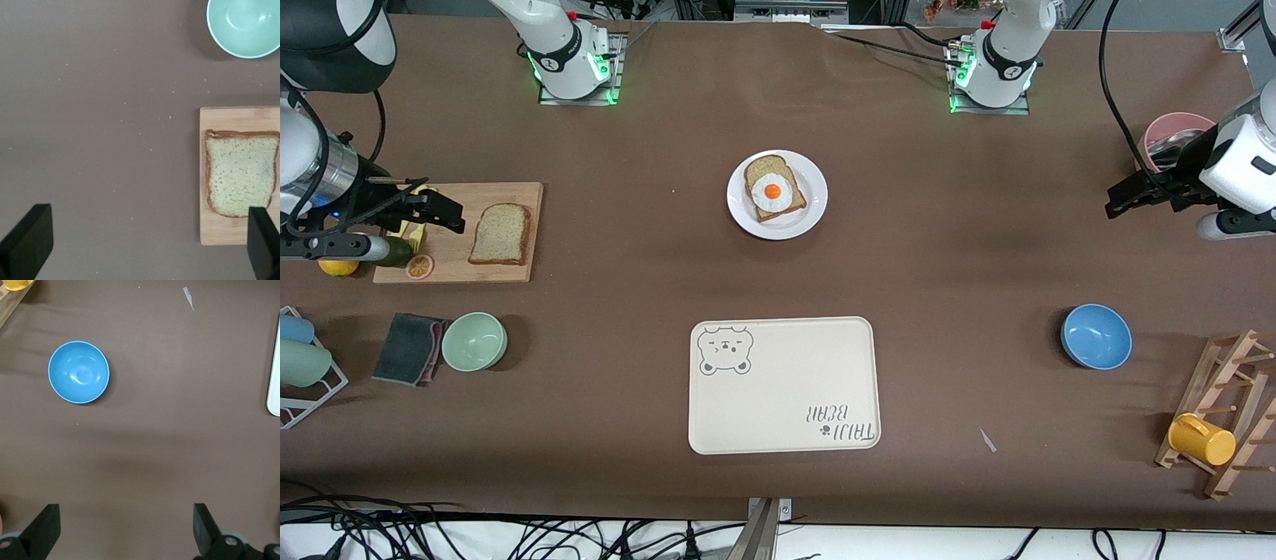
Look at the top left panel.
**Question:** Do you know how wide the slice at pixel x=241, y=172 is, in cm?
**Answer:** 11.3 centimeters

